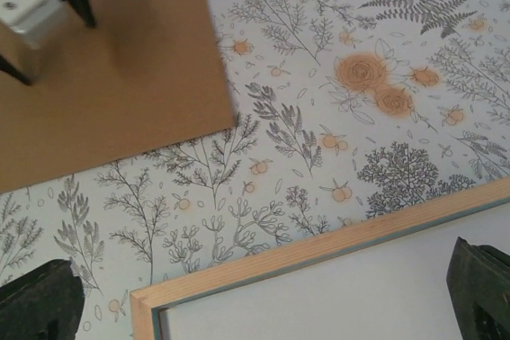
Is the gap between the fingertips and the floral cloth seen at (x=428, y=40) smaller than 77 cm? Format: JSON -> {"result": true}
